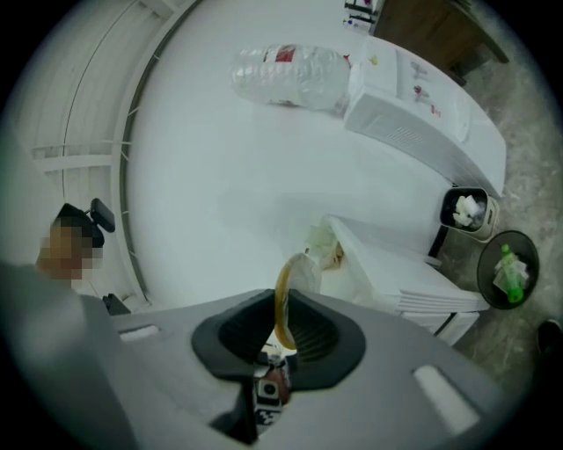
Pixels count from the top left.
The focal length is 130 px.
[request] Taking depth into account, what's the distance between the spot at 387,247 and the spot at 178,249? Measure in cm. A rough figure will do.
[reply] Straight line: 135 centimeters.
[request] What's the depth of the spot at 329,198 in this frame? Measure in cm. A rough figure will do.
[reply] Estimated at 58 centimeters.
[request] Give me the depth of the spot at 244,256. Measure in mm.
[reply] About 738 millimeters from the camera.
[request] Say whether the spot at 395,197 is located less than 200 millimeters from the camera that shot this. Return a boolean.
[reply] False
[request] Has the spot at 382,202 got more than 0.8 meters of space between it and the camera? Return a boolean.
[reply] False
